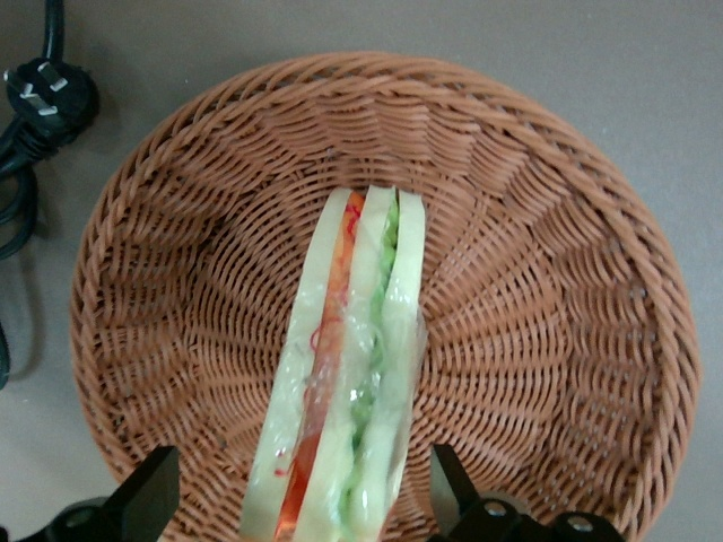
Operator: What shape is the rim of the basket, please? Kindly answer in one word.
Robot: Round
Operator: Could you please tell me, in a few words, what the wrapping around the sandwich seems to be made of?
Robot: Clear plastic
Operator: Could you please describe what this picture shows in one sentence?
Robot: A wrapped sandwich with red and green fillings lies in a round woven basket on a grey surface, with a black power cord and plug to the left and two black gripper fingers at the bottom edge.
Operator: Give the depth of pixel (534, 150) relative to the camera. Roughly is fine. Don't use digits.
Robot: seven inches
